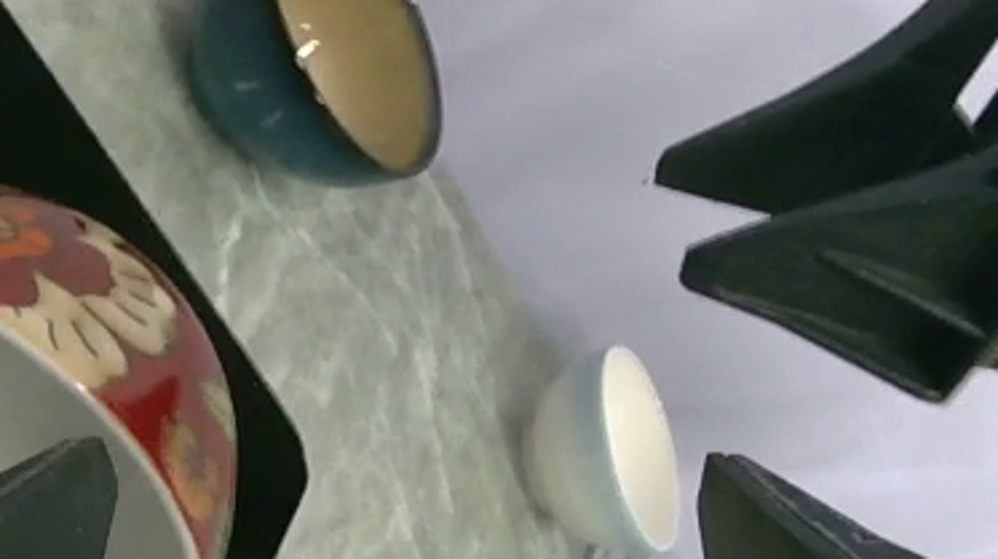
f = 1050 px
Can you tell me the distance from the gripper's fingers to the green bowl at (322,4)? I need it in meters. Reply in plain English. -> 0.352 metres away.
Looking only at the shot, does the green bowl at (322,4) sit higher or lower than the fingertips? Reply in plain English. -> The green bowl at (322,4) is higher in the shot.
